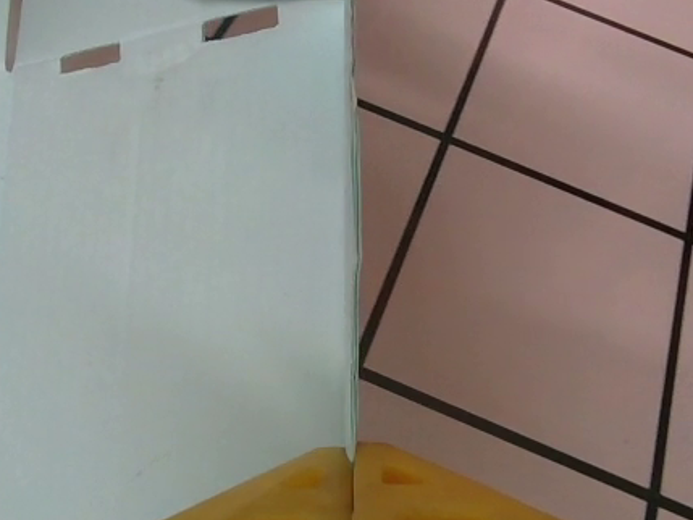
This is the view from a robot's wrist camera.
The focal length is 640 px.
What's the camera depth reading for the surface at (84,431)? about 14.0 cm
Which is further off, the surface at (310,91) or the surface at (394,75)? the surface at (394,75)
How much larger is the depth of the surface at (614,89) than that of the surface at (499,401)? about 6.9 cm
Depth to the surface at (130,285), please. about 14.4 cm
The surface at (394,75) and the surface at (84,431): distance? about 18.0 cm
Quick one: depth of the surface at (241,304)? about 13.4 cm
